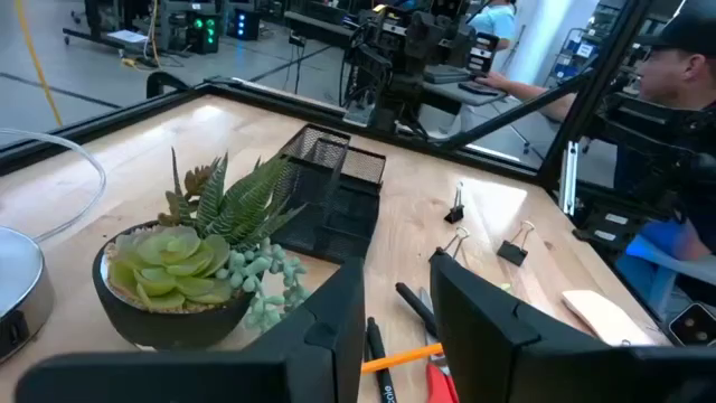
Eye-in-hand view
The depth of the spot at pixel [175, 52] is 147.6 inches.
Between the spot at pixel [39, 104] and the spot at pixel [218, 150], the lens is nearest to the spot at pixel [218, 150].
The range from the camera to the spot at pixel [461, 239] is 18.6 inches.
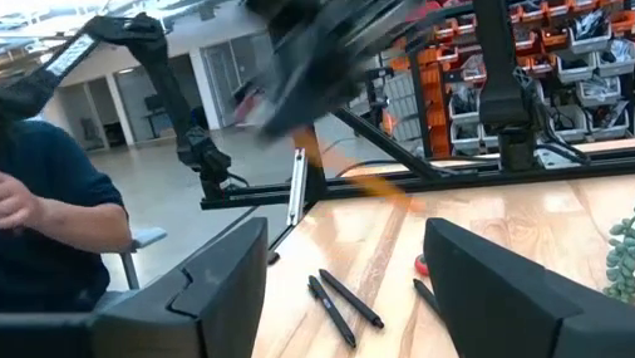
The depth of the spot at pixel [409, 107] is 105.8 inches.
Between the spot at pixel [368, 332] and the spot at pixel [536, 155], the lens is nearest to the spot at pixel [368, 332].
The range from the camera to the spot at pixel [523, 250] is 18.4 inches.
